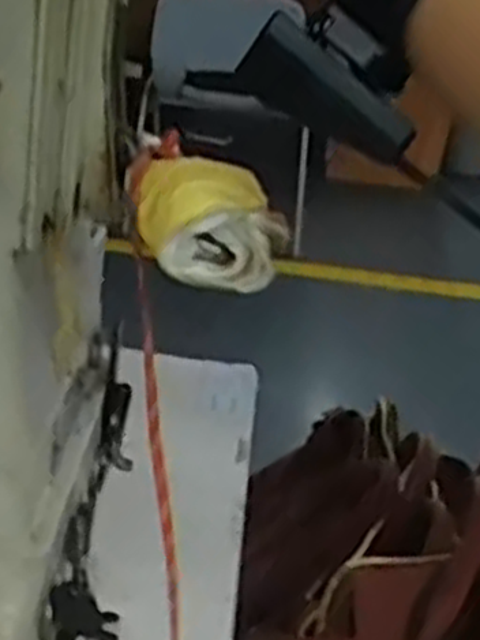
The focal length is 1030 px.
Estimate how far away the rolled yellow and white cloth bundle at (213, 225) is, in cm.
29.8
